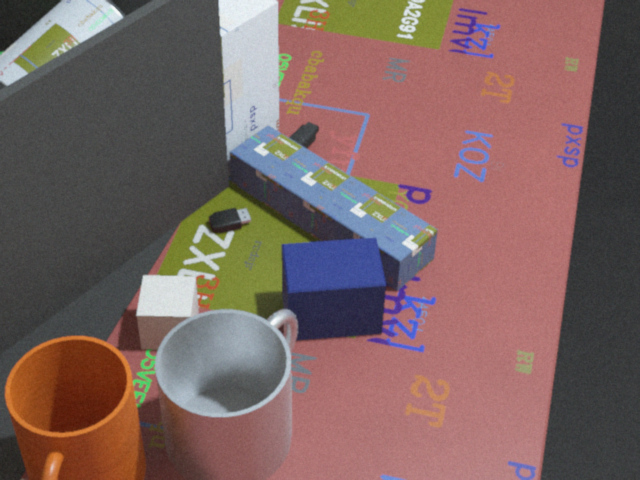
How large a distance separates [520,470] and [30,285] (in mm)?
388

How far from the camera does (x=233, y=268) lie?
96.6cm

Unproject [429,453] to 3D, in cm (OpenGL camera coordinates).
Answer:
(7.9, -15.4, -84.4)

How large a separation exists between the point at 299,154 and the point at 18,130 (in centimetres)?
28.6

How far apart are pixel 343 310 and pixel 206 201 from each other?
19.1cm

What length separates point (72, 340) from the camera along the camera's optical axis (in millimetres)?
783

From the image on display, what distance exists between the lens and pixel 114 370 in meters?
0.793

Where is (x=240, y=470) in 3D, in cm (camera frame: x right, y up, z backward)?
(-5.5, -15.8, -80.3)

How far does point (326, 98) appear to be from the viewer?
112.1cm

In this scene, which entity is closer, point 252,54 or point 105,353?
point 105,353

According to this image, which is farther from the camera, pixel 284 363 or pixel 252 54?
pixel 252 54

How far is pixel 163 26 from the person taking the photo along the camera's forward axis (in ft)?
2.810

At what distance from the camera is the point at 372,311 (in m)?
0.898

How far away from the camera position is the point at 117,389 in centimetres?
80.9

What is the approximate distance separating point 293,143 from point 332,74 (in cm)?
15.3

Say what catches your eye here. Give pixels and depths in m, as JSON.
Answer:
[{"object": "block", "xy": [334, 287], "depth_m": 0.874}, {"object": "box", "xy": [331, 202], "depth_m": 0.969}]

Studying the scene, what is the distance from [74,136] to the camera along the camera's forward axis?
0.840m

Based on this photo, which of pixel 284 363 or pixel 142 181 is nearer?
pixel 284 363
